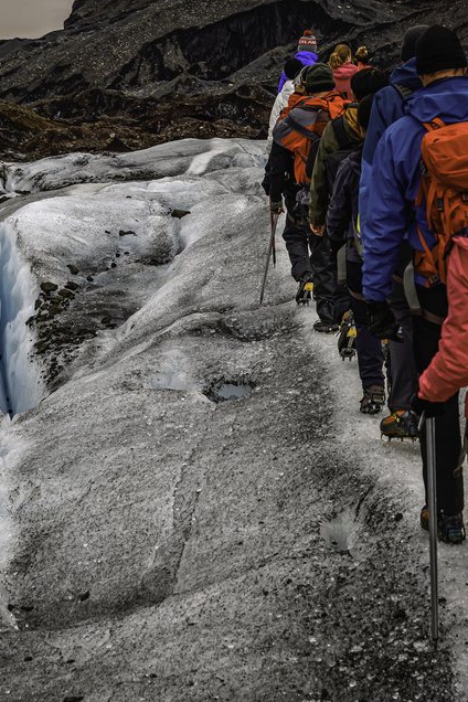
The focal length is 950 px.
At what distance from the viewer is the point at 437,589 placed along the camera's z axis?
4.62m

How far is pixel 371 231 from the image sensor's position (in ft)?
16.0

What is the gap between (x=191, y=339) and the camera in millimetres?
9586

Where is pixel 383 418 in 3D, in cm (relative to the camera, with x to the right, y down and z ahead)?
(106, 48, 680)

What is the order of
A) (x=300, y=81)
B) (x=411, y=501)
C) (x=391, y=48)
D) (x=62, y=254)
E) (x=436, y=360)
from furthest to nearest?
(x=391, y=48), (x=62, y=254), (x=300, y=81), (x=411, y=501), (x=436, y=360)

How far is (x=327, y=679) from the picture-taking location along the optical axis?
457 cm

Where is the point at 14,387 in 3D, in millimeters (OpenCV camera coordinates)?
(-2787, 466, 12089)

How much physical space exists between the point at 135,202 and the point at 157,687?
11.7 meters

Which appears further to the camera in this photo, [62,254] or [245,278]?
[62,254]

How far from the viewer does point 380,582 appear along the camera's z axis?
5.17m

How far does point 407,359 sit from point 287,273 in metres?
5.12

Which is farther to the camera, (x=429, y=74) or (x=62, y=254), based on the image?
(x=62, y=254)

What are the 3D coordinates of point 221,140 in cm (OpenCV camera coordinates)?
(-28, -468, 2087)

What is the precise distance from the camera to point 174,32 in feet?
116

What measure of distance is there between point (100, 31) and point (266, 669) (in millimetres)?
36446

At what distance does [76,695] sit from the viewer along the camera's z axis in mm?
4890

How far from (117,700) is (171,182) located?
43.0 feet

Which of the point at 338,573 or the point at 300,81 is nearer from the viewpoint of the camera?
the point at 338,573

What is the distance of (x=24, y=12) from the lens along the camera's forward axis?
48.3 meters

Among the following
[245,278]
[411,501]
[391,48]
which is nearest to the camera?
[411,501]

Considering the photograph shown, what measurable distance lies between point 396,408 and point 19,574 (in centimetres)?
280

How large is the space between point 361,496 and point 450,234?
2132 millimetres

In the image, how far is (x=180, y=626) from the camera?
5.33 m
